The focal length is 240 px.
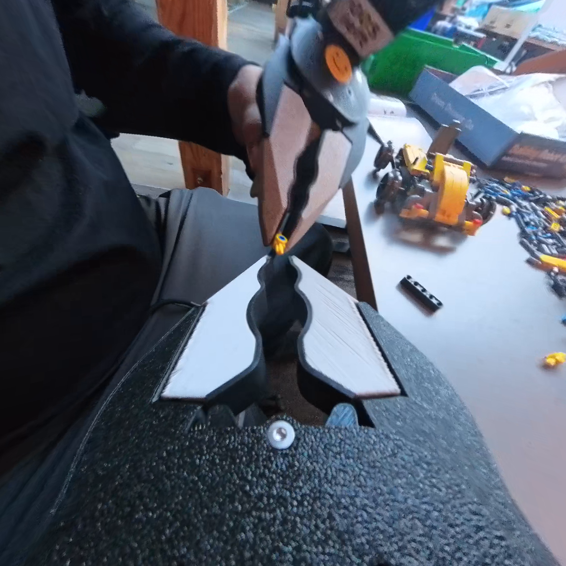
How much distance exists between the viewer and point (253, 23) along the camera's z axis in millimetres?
4280

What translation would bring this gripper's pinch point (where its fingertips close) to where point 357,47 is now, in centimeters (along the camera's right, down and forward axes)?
(5.5, -15.7, 2.0)

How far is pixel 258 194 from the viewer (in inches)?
5.99

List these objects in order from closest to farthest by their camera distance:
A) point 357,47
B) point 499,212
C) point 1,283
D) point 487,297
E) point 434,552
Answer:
1. point 434,552
2. point 1,283
3. point 357,47
4. point 487,297
5. point 499,212

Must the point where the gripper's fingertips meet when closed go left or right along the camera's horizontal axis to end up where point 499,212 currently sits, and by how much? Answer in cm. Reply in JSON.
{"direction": "right", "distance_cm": 30.7}

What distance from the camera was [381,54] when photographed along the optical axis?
1.820 ft

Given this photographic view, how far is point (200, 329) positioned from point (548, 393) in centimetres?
25.4

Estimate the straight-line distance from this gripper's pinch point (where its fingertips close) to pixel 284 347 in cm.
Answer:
72.2

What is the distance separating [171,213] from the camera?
0.34 meters

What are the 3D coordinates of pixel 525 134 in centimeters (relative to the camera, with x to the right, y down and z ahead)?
(37.3, -22.8, 36.5)

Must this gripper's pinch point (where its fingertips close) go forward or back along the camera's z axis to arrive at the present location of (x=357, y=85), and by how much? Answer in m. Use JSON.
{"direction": "forward", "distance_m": 0.028}

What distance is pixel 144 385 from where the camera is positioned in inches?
2.57

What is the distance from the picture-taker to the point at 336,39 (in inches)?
6.72

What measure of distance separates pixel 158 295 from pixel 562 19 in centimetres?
373.8

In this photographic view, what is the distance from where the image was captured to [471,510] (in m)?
0.04

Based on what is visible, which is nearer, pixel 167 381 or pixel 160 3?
pixel 167 381

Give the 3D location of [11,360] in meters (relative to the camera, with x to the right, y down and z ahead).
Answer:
(-0.158, 0.045, 0.138)

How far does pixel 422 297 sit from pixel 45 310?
276 millimetres

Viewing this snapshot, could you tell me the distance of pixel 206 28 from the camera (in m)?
0.74

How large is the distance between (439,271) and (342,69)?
19.4cm

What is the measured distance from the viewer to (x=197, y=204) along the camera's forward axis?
370mm

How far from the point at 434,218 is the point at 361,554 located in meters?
0.28

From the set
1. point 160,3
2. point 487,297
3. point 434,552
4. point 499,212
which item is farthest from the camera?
point 160,3

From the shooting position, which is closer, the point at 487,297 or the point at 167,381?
the point at 167,381

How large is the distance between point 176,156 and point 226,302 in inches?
67.32

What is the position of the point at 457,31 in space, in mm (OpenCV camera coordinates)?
(569, -821, 775)

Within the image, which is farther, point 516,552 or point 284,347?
point 284,347
